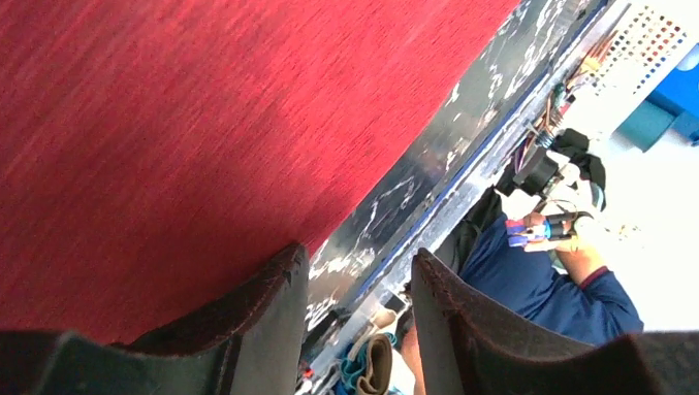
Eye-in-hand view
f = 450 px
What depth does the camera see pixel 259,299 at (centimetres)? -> I'd say 9.5 cm.
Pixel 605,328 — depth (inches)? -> The camera is 40.9 in from pixel 605,328.
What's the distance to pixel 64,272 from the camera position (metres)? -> Roughly 0.070 m.
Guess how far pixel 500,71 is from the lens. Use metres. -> Maybe 0.236 m.
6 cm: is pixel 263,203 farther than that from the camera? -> Yes.
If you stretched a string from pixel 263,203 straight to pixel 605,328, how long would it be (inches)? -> Approximately 46.0 in.
